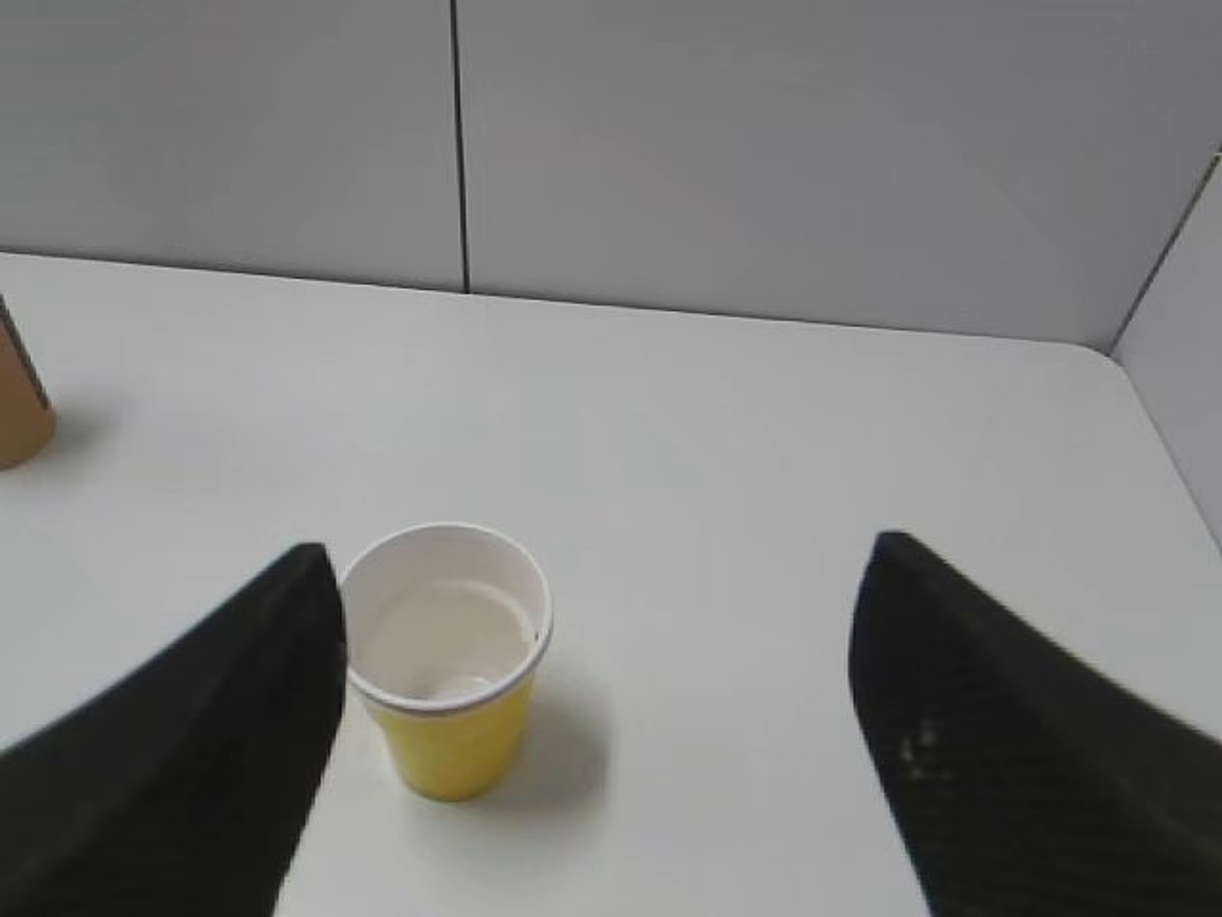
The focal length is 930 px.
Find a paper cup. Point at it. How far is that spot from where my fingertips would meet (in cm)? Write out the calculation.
Where the fingertips would meet: pixel (606, 620), depth ≈ 12.1 cm
Paper cup: pixel (447, 602), depth ≈ 34.2 cm
Forward = object depth - fingertip depth = 34.2 - 12.1 = 22.1 cm
Right of the fingertips ≈ -6.0 cm
Down from the fingertips ≈ 4.0 cm
Straight-line distance = √(forward² + right² + down²) = √(22.1² + (-6.0)² + 4.0²) = 23.2 cm
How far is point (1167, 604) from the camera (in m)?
0.413
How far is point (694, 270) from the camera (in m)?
0.540
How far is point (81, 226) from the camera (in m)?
0.551
